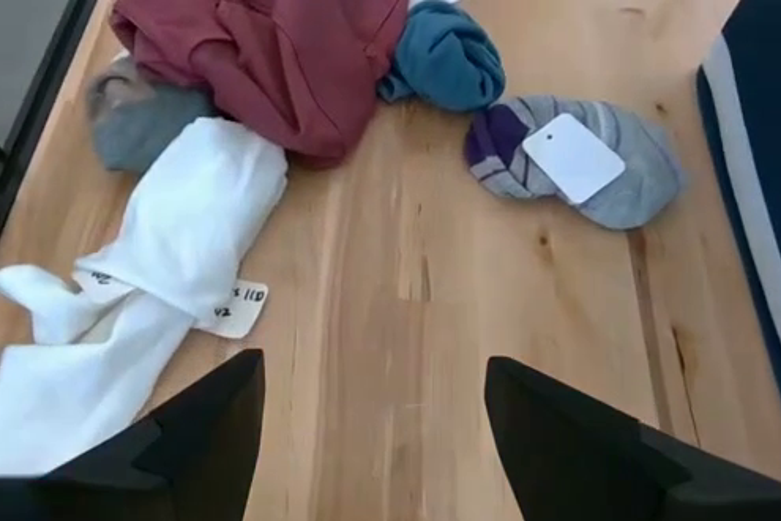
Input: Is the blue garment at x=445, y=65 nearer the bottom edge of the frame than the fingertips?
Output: no
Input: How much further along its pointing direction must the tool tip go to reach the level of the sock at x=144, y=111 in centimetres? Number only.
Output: 20.1
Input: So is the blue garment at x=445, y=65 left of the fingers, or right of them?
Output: right
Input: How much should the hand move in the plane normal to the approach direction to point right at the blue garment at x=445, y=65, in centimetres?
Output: 5.7 right, 7.3 up
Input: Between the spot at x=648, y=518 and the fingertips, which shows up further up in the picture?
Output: the fingertips
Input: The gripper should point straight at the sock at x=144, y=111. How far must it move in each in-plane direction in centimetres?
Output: 11.4 left, 4.8 up
